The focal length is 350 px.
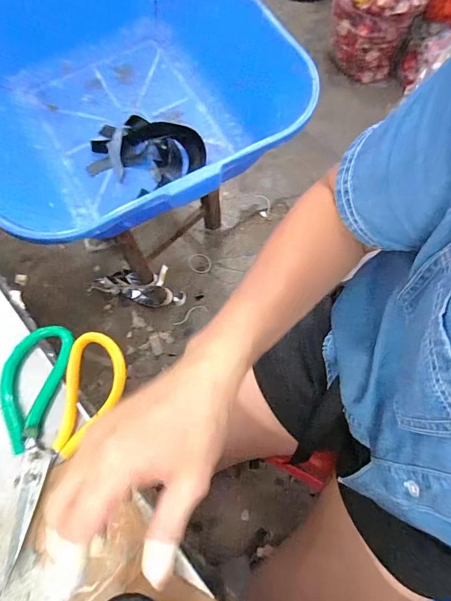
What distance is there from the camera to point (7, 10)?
2.183 ft

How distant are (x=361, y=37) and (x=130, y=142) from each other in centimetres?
102.0

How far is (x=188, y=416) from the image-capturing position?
0.651 ft

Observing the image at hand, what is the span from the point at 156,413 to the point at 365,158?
21.7 cm

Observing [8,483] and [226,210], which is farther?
[226,210]

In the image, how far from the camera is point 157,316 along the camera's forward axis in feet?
3.487

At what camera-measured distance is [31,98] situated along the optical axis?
72.9 centimetres

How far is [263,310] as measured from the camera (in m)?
0.238

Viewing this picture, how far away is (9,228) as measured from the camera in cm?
45.0

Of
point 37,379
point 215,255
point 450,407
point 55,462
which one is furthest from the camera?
point 215,255

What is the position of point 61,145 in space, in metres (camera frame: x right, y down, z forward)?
(-0.319, -0.303, 0.695)

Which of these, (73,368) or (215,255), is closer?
(73,368)

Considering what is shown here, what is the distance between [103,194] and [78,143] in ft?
0.402

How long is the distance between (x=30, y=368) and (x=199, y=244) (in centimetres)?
80.6

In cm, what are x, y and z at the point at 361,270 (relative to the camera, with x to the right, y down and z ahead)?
(12.4, -2.7, 32.2)

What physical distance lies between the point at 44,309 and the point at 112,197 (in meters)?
0.590

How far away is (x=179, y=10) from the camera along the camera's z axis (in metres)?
0.746

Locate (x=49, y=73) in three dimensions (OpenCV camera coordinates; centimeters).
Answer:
(-36.5, -47.1, 74.1)

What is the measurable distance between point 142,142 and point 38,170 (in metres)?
0.196

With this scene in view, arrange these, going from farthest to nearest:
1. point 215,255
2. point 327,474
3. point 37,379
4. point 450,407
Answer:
point 215,255 > point 327,474 > point 37,379 > point 450,407

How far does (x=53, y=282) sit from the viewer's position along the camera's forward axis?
3.695 feet

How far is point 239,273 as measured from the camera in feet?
3.640

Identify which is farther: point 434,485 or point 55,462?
point 55,462
